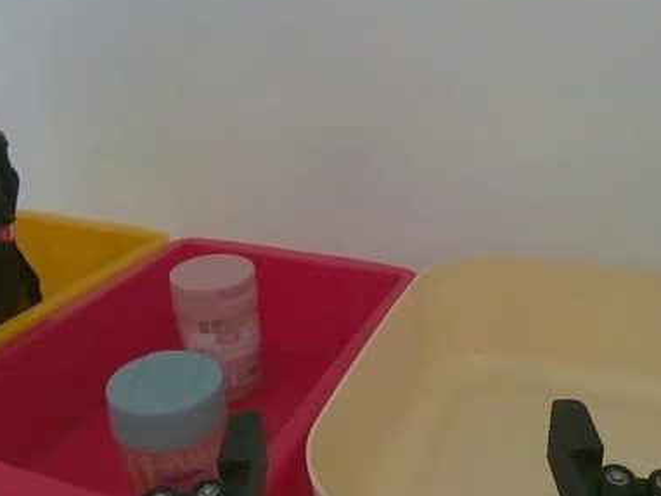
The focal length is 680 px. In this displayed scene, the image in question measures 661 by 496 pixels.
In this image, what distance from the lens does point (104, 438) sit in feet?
1.288

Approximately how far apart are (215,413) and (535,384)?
0.228m

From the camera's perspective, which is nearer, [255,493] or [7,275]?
[255,493]

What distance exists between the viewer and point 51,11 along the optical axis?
1.895 feet

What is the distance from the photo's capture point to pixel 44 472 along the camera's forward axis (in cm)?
36.8

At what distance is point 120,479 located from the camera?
0.365 m

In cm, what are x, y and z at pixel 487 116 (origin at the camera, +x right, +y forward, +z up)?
(11.0, 47.4, 9.2)

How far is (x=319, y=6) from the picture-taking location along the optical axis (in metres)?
0.491

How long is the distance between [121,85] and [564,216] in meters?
0.370

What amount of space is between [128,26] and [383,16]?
21.1 centimetres

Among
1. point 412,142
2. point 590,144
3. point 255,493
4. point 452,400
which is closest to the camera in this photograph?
point 255,493

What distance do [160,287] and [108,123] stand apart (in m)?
0.200

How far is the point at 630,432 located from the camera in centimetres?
38.1

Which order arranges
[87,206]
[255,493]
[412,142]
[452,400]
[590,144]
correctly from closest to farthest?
[255,493] → [452,400] → [590,144] → [412,142] → [87,206]

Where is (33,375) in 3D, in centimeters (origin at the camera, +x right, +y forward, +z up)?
(-15.7, 36.9, -6.8)

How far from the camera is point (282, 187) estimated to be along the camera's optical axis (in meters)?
0.557

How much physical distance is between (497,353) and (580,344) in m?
0.054

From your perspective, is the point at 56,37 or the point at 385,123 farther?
the point at 56,37

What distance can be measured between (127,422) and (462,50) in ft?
1.066

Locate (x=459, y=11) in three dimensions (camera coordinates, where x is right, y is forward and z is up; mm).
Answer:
(86, 455, 158)

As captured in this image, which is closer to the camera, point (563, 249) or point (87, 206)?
point (563, 249)

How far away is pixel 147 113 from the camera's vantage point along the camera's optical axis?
1.897 ft

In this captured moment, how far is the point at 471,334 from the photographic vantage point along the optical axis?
447 millimetres
